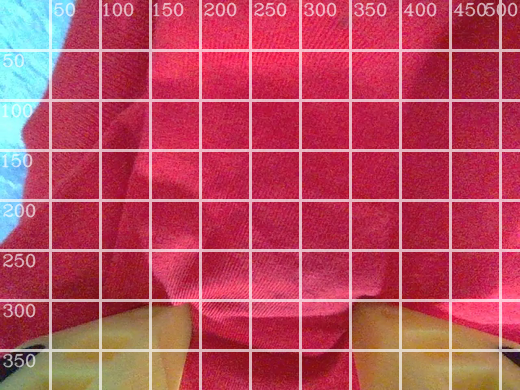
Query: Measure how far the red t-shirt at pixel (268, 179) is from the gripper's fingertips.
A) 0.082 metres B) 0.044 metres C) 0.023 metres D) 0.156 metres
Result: B
